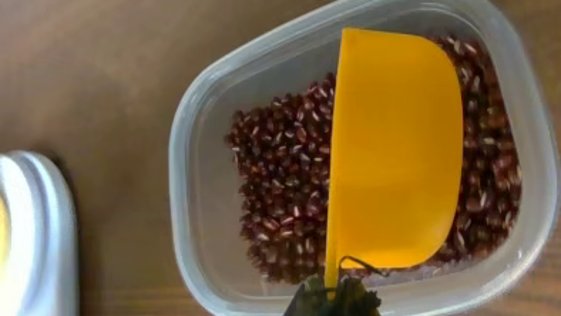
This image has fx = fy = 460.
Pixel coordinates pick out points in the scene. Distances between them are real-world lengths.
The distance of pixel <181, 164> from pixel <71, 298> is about 22 cm.
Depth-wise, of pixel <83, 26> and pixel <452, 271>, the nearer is pixel <452, 271>.
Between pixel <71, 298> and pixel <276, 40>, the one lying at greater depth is pixel <71, 298>.
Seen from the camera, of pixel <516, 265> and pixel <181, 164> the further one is pixel <181, 164>.
